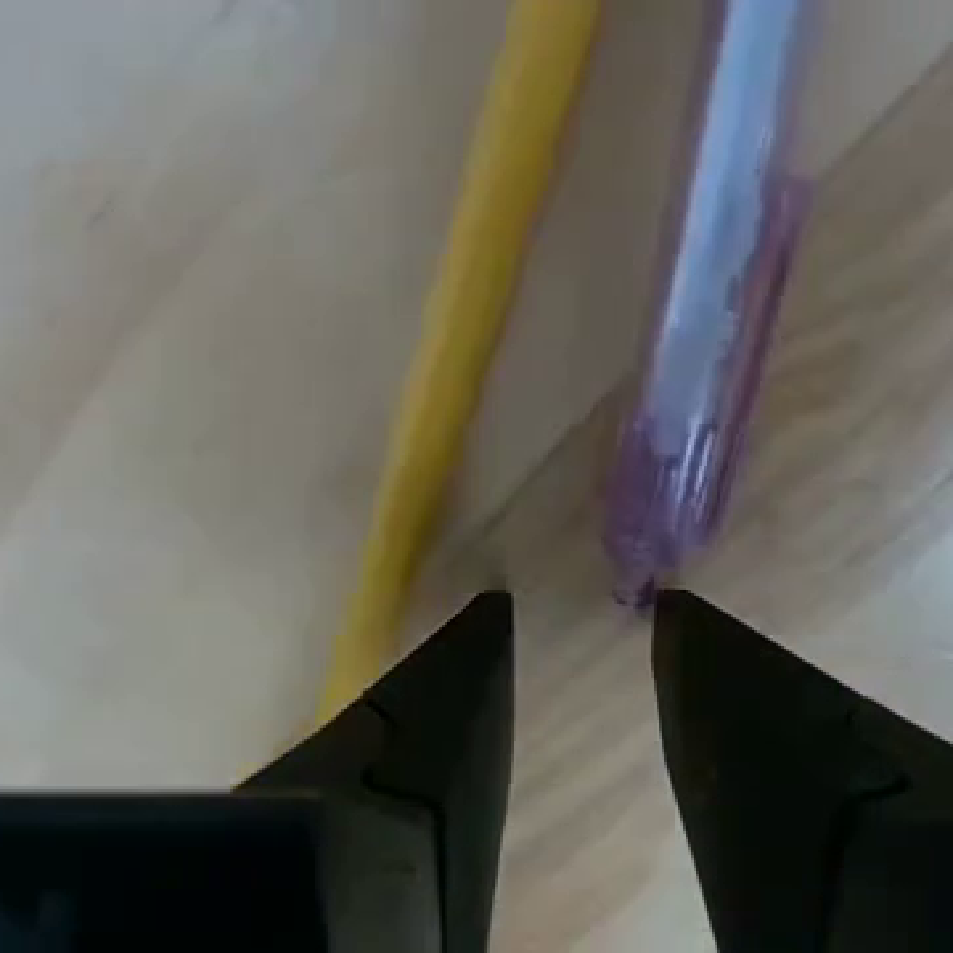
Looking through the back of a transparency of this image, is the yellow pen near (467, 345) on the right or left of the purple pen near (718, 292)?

right

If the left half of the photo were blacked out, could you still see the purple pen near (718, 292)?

yes

